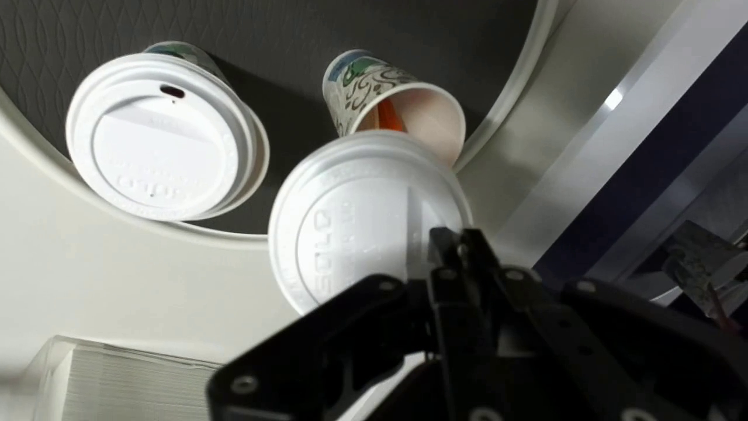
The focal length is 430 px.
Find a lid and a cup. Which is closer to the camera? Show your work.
Lid: at (162, 139), depth ≈ 21.6 cm
Cup: at (362, 80), depth ≈ 29.5 cm
Depths: 21.6 < 29.5
Closer: lid
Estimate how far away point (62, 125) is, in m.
0.309
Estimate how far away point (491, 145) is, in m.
0.468
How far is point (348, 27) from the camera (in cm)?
34.1
